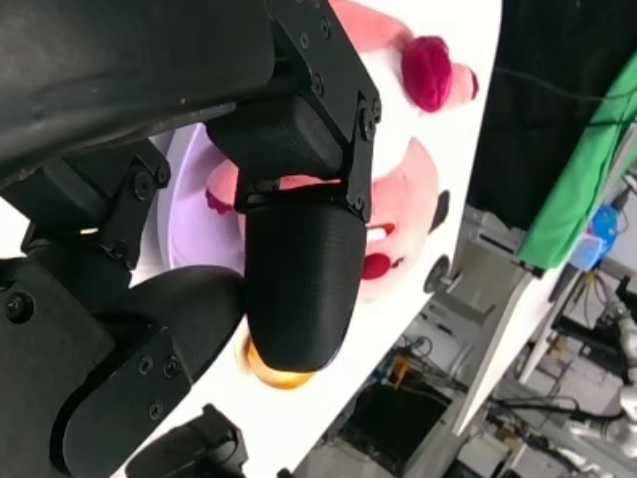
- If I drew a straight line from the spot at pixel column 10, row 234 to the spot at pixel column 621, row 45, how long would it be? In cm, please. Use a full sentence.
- distance from the spot at pixel column 10, row 234 to the spot at pixel column 621, row 45 is roughly 84.1 cm
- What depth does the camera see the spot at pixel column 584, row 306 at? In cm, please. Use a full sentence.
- Measured from the camera, the spot at pixel column 584, row 306 is 281.8 cm away.
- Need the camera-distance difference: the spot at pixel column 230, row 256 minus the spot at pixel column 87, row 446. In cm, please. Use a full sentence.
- With the spot at pixel column 87, row 446 set to zero depth, the spot at pixel column 230, row 256 sits at 31.9 cm.
